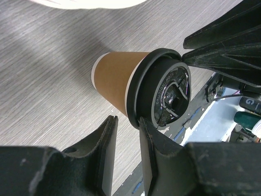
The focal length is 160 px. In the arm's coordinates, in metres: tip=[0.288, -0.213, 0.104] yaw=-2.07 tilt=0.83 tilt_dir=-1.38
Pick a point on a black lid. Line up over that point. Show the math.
Black lid: pixel (165, 93)
Where the gripper would land: (127, 118)
Error right in the picture ≈ 0.032 m
Error up in the picture ≈ 0.022 m
Picture right, in the arm's axes = (cos(yaw), sin(yaw)) = (cos(-2.07), sin(-2.07)) = (-0.479, -0.878)
Picture up, in the arm's axes = (-sin(yaw), cos(yaw)) = (0.878, -0.479)
Move = error right * picture right + error up * picture up = 0.032 * (-0.479, -0.878) + 0.022 * (0.878, -0.479) = (0.004, -0.039) m
New position = tip + move = (0.288, -0.213) + (0.004, -0.039) = (0.292, -0.252) m
Length of the move = sqrt(0.004^2 + (-0.039)^2) = 0.039 m
Lined up before the move (within 0.02 m)? 0.039 >= 0.02, so no
